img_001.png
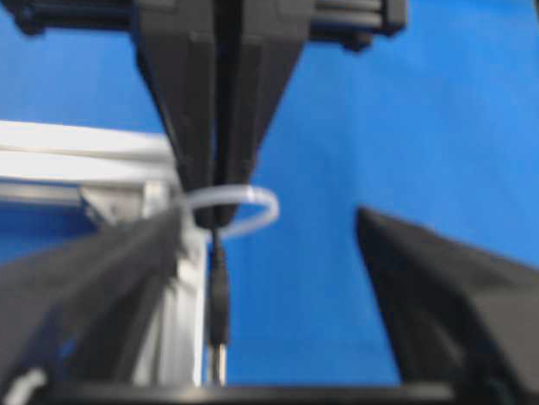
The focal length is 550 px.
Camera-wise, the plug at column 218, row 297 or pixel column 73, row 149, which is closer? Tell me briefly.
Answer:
It's the plug at column 218, row 297.
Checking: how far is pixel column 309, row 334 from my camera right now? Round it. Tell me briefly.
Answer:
26 centimeters or so.
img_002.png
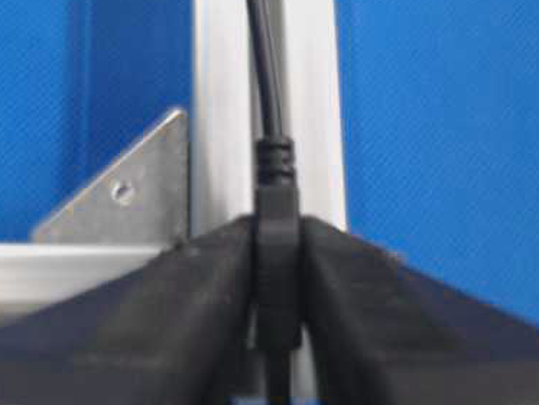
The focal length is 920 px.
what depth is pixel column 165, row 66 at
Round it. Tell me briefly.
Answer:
The camera is 21 centimeters from pixel column 165, row 66.
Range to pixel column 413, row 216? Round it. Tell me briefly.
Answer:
About 21 centimeters from the camera.
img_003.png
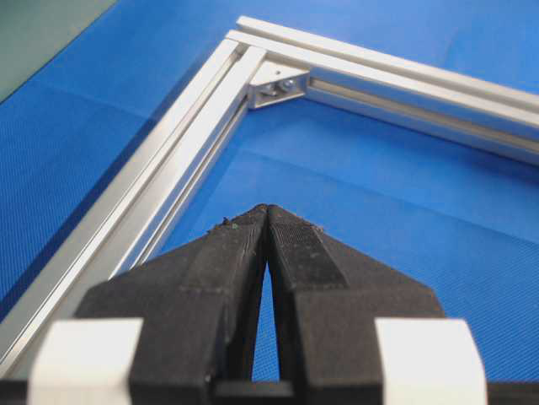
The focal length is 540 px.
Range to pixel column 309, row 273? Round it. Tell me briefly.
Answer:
The depth is 9 centimeters.
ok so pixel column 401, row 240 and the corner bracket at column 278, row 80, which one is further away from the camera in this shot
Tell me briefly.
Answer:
The corner bracket at column 278, row 80, I'd say.
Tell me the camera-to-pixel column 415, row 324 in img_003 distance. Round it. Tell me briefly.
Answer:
7 centimeters or so.
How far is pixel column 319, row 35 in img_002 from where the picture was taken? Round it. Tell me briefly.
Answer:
Its depth is about 19 centimeters.
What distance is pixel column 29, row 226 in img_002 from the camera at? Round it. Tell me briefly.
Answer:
Around 20 centimeters.
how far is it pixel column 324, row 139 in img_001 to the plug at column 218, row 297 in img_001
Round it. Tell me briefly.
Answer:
Somewhere around 16 centimeters.
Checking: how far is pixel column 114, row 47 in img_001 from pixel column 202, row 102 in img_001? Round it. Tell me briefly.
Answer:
18 centimeters
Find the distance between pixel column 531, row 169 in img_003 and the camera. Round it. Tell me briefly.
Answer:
I'd estimate 32 centimeters.
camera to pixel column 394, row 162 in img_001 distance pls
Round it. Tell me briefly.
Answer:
Approximately 33 centimeters.
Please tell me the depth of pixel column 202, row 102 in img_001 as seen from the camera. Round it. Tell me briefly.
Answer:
Looks like 18 centimeters.
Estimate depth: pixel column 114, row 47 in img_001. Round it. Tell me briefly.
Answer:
It's 34 centimeters away.
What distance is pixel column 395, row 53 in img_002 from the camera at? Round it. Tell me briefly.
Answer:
Close to 22 centimeters.
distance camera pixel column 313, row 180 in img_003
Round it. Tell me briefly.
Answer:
The depth is 30 centimeters.
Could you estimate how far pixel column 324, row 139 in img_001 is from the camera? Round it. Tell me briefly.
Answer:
Looks like 33 centimeters.
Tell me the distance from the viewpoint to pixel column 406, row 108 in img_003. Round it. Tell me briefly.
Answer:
33 centimeters.
